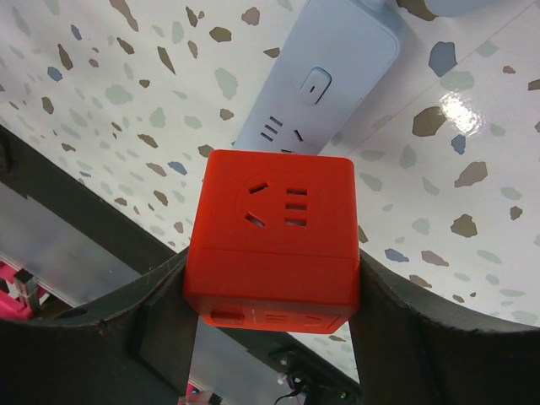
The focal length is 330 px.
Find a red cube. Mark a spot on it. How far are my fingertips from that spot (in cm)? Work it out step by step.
Where the fingertips would meet: at (273, 247), depth: about 14.9 cm
Red cube: at (275, 236), depth: about 11.4 cm
Forward = object depth - fingertip depth = 11.4 - 14.9 = -3.5 cm
Right of the fingertips: about 0.1 cm
Down from the fingertips: about -0.8 cm
Distance = sqrt(forward^2 + right^2 + down^2) = sqrt((-3.5)^2 + 0.1^2 + (-0.8)^2) = 3.6 cm
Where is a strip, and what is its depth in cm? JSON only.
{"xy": [313, 93], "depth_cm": 15.8}
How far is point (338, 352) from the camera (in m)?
0.404
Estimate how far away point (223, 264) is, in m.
0.110
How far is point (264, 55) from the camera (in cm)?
18.4
